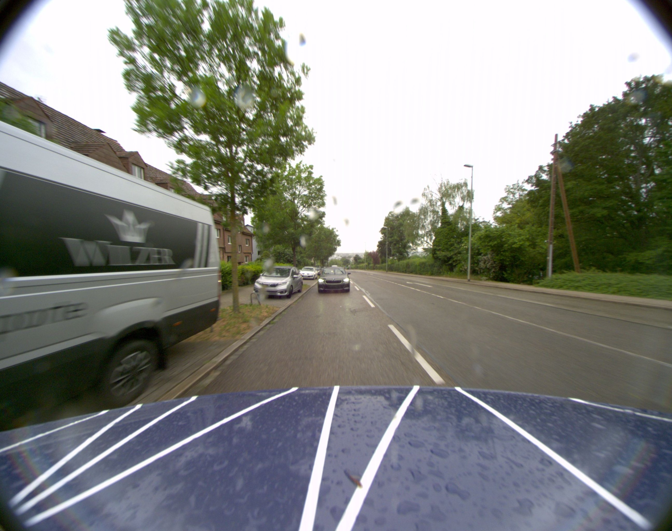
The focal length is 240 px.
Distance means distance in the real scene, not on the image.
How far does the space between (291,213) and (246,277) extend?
5602mm

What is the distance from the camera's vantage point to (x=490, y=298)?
11749 mm

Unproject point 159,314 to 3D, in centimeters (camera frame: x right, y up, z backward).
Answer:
(-228, -59, -302)

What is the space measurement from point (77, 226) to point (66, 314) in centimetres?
78

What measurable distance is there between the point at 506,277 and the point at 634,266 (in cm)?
764

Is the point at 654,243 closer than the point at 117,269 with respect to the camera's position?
No

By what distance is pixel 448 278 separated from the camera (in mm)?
27841

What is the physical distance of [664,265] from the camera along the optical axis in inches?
544

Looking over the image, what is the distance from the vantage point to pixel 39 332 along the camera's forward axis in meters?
1.83

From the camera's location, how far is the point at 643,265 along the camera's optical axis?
15121mm

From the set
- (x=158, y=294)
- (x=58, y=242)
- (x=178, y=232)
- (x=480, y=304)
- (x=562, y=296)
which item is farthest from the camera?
(x=562, y=296)

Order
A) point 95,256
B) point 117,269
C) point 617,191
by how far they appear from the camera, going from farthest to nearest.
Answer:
point 617,191 > point 117,269 > point 95,256

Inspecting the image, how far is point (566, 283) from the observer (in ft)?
44.7

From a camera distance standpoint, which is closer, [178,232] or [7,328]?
[7,328]

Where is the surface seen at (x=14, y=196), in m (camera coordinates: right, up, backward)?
(-2.36, 0.52, -1.72)

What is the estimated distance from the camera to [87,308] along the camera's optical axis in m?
2.17

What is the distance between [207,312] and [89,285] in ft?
6.77

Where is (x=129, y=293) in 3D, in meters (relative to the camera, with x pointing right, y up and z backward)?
(-2.29, -0.28, -2.60)

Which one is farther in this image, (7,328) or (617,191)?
(617,191)

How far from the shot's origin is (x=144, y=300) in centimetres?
278

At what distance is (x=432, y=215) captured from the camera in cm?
3249

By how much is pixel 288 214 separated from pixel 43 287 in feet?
52.6

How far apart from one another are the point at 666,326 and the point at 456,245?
23.0 metres
